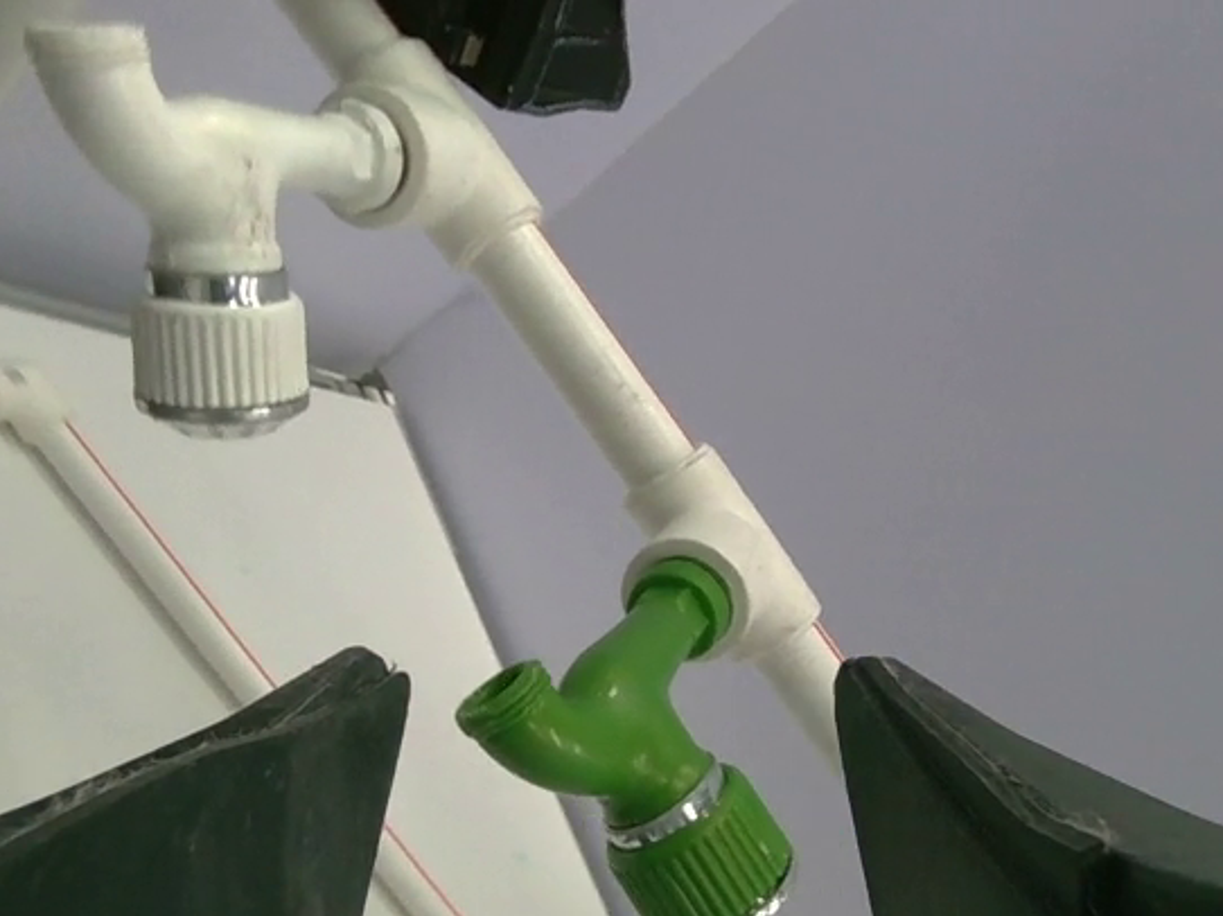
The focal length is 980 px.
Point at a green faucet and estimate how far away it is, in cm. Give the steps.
Pixel: (590, 738)
Edge pixels: (587, 648), (773, 914)
Apparent span = √((773 - 587)² + (914 - 648)²) = 325 px
Physical span ≈ 7.0 cm
Distance = focal length · physical span / apparent span = 980 · 7.0 / 325 = 21.1 cm
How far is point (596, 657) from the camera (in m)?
0.221
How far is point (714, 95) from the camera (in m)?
0.812
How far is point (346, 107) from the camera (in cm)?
24.6
